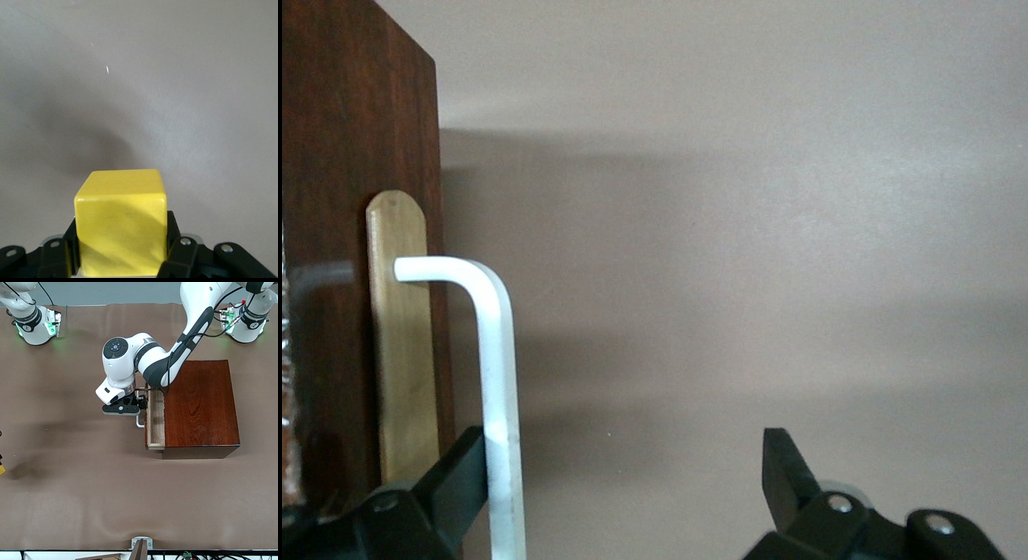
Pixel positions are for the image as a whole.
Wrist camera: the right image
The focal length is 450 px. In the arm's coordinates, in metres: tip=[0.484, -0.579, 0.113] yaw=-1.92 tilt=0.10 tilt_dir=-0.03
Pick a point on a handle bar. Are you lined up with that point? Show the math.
Handle bar: pixel (500, 385)
Spot straight below the gripper: (649, 384)
Offset right in the picture ≈ -0.037 m
Offset up in the picture ≈ 0.032 m
Picture right, in the arm's axes = (cos(yaw), sin(yaw)) = (cos(-1.92), sin(-1.92)) = (-0.342, -0.940)
Picture up, in the arm's axes = (-sin(yaw), cos(yaw)) = (0.940, -0.342)
Move = offset right × picture right + offset up × picture up = -0.037 × (-0.342, -0.940) + 0.032 × (0.940, -0.342) = (0.043, 0.024) m
Goal = tip + move = (0.484, -0.579) + (0.043, 0.024) = (0.527, -0.555) m
Distance to move = √(0.043² + 0.024²) = 0.049 m
Lined up (within 0.02 m)? 0.049 ≥ 0.02, so no
